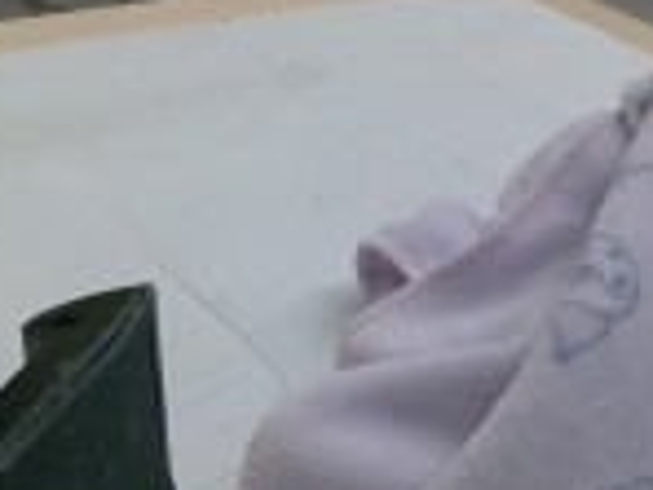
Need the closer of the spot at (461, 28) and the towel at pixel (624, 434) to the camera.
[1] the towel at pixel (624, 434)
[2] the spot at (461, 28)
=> 1
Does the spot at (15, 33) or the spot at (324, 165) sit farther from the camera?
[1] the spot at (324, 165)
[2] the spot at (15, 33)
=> 2
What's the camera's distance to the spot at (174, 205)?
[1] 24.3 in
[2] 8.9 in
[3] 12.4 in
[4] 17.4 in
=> 3
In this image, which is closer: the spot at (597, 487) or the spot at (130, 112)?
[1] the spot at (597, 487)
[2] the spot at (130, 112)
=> 1
